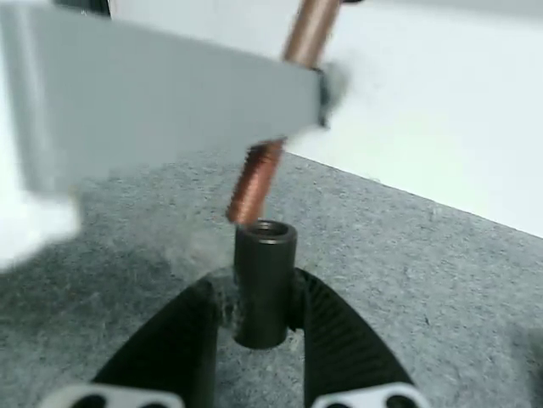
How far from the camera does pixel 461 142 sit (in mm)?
422

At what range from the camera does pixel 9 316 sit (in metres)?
0.26

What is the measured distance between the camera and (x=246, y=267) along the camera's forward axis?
0.11 m

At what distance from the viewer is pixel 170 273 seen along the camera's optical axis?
1.016ft

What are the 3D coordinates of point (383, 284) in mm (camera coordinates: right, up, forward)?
(85, -67, 321)

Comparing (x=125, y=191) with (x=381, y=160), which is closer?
(x=125, y=191)

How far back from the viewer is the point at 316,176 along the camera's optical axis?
490 millimetres

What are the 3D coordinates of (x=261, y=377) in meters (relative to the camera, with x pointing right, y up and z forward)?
(-0.012, -0.106, 0.235)

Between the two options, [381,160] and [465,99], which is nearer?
[465,99]

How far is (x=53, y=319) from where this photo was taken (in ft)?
0.85

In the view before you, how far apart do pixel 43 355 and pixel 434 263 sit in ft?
1.03

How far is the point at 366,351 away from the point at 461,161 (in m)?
0.39

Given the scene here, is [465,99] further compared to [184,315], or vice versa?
[465,99]

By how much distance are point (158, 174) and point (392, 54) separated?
303mm

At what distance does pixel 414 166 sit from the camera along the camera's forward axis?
1.515 ft

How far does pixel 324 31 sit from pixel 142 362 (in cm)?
8.9

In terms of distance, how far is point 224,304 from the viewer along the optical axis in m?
0.11

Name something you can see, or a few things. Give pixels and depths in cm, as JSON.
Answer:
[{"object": "black sleeve", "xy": [265, 275], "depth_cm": 11.2}]
